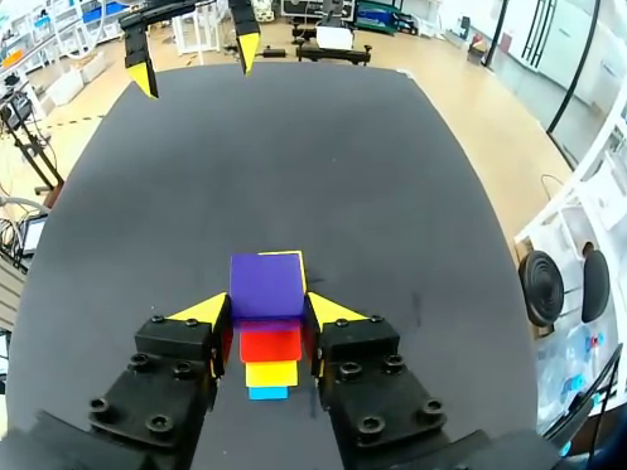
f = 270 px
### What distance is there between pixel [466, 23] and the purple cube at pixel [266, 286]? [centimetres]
524.4 cm

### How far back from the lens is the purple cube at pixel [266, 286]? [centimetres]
10.6 cm

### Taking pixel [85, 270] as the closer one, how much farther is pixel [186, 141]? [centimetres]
11.8 cm

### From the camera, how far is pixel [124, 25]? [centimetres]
14.1 cm

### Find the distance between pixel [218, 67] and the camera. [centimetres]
47.2 cm

